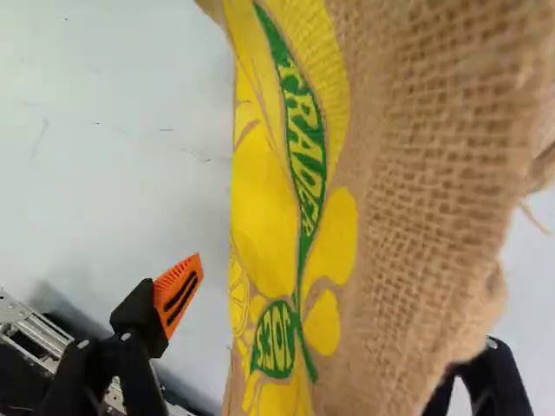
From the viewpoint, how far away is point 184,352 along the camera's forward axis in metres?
0.41

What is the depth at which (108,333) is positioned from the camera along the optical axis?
1.320 feet

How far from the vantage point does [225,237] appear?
1.130 ft

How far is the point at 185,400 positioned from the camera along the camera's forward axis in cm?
45.0

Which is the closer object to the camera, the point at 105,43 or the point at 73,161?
the point at 105,43

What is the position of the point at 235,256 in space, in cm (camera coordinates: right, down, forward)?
(-6.7, 5.4, 27.7)

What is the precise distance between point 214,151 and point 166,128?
76 mm

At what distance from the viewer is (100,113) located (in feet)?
0.97

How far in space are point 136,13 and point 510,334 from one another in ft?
2.77

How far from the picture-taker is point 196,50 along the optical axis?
274mm

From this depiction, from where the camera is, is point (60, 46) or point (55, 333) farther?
point (55, 333)

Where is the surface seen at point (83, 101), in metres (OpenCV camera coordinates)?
(-0.292, -0.167, 0.291)

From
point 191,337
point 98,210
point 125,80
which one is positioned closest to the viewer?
point 125,80

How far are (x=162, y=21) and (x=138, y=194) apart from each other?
9.54 inches

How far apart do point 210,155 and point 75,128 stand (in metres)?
0.20

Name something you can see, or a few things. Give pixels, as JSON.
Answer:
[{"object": "burlap bag", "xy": [298, 198]}]

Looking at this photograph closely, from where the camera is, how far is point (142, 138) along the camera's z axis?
0.999 ft

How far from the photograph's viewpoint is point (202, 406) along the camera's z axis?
1.488 ft
